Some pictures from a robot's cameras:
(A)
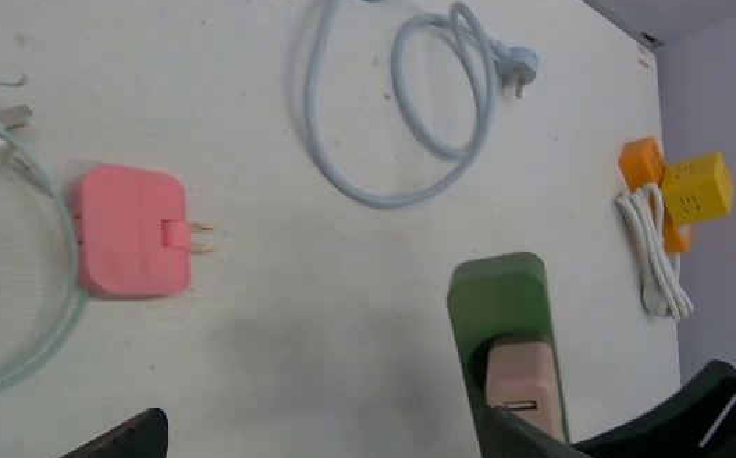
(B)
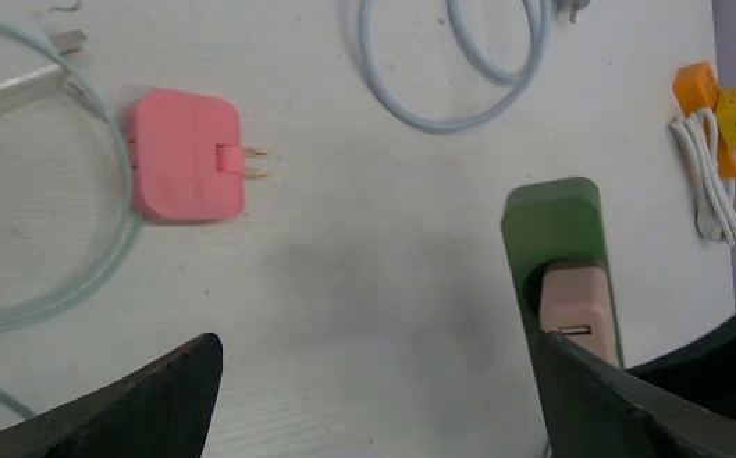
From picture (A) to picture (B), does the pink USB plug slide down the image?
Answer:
no
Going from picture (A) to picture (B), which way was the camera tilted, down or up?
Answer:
down
